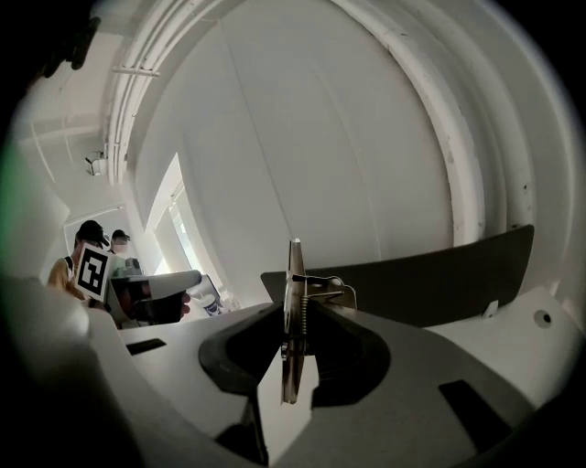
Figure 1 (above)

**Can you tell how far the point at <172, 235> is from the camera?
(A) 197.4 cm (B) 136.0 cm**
B

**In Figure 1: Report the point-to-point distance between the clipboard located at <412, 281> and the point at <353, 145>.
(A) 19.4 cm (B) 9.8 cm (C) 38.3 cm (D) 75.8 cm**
C

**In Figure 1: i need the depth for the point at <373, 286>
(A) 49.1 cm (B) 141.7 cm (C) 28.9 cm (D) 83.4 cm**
C

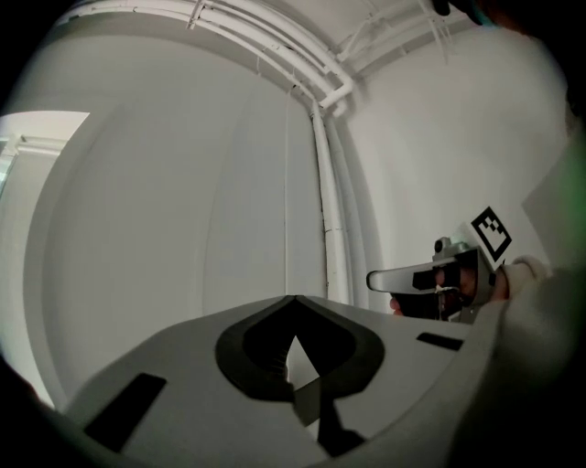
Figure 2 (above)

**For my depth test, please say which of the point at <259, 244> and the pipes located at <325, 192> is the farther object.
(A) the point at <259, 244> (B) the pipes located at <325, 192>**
B

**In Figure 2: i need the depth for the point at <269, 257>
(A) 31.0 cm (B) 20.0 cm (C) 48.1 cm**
C

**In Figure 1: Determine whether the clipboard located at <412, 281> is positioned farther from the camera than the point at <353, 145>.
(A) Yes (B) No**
B

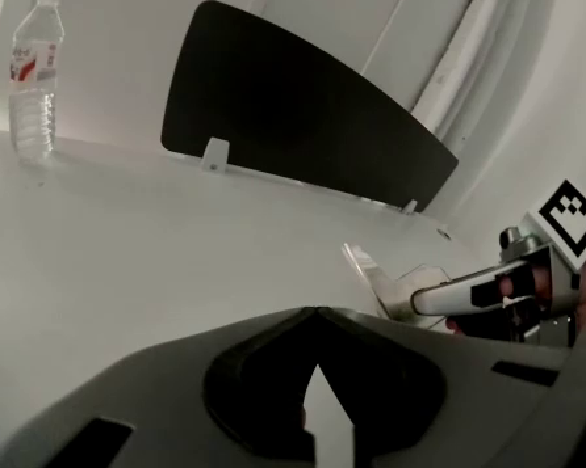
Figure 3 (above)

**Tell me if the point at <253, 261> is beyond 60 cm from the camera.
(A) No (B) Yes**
A

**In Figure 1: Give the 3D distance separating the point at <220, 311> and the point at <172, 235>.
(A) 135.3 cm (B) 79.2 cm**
A

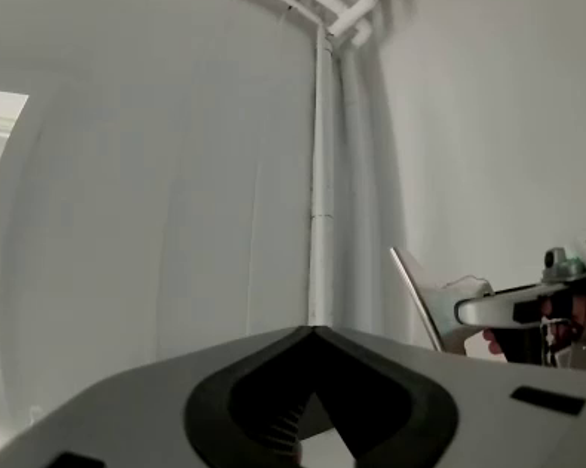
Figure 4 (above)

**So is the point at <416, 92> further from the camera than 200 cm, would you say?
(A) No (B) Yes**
A

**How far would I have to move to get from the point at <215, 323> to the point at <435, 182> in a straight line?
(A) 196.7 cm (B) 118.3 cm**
B

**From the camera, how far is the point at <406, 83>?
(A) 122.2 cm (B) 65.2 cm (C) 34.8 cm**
A

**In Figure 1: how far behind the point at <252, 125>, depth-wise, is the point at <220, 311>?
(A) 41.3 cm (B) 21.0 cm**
B

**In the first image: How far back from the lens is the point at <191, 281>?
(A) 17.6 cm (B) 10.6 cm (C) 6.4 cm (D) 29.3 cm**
A

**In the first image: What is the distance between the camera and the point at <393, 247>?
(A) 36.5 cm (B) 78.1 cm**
A

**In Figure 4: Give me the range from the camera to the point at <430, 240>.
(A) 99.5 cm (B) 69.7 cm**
A

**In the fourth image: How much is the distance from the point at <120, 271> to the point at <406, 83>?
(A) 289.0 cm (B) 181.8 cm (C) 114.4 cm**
B

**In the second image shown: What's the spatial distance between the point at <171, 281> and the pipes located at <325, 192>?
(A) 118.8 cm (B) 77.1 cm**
B

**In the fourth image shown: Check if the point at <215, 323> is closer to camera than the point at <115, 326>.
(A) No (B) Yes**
A

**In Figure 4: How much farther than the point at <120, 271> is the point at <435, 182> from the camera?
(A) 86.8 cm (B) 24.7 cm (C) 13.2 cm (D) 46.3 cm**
D

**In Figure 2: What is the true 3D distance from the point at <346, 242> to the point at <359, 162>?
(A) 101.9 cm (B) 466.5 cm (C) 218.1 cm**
A

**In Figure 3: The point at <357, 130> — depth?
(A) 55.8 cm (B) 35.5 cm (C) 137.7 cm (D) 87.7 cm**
B

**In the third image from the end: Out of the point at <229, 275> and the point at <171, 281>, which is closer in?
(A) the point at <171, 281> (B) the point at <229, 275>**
A

